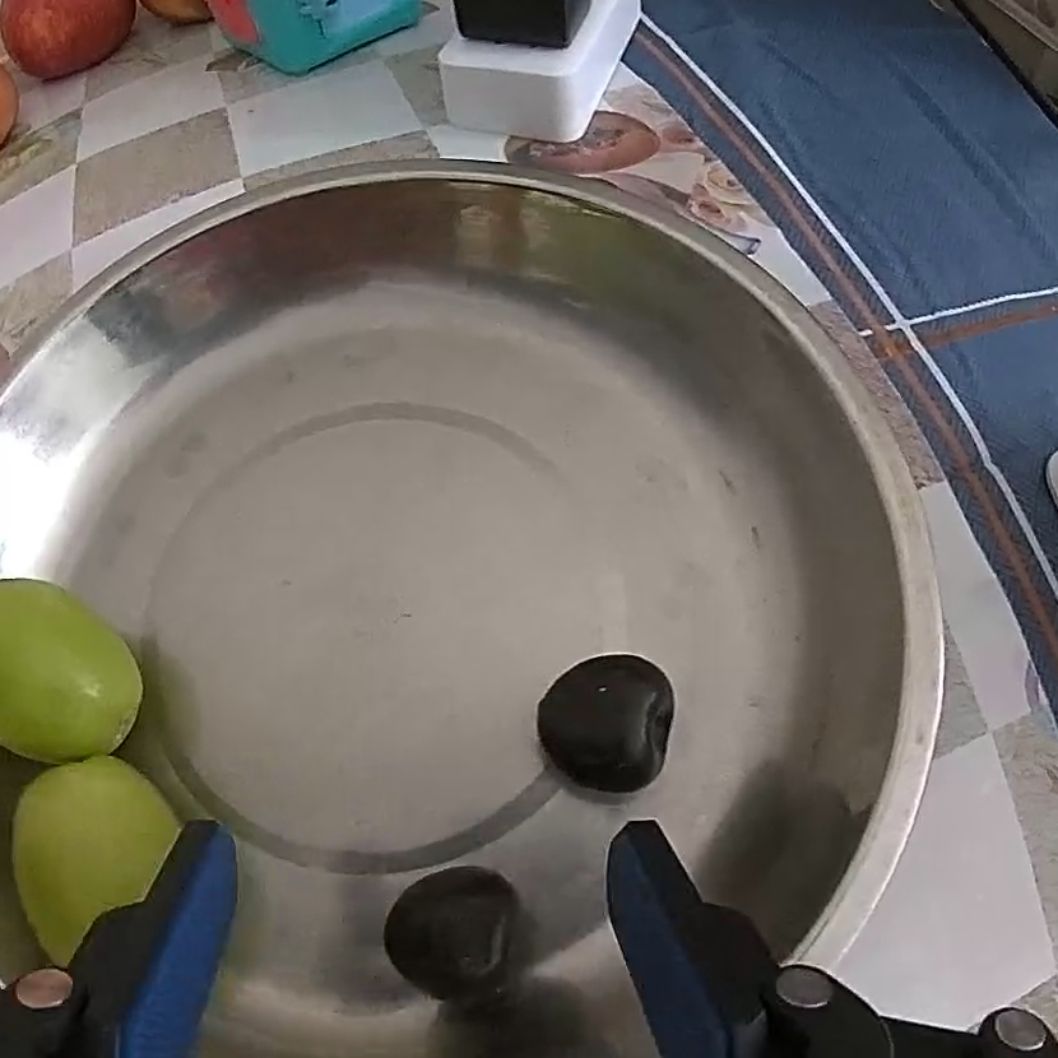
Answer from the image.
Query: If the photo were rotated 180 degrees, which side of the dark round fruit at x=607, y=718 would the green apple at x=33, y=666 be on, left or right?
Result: Right.
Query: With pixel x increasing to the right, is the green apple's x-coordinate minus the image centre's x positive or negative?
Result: Negative.
